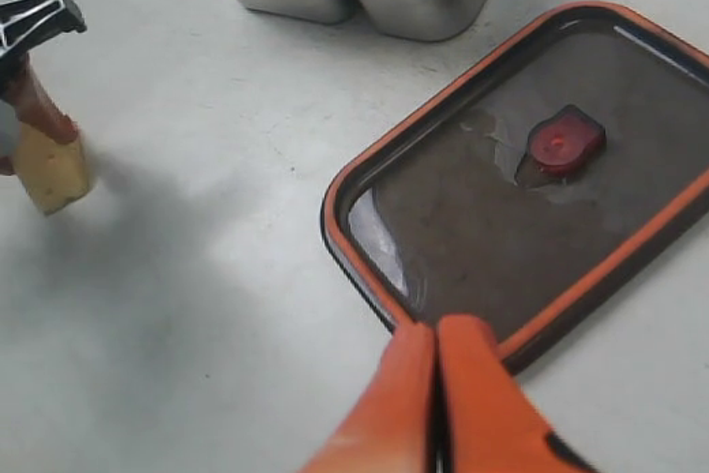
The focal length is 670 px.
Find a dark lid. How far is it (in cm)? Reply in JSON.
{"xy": [520, 198], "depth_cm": 35.5}
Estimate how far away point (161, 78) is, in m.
0.477
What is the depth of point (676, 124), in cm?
35.4
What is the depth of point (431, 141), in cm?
38.8
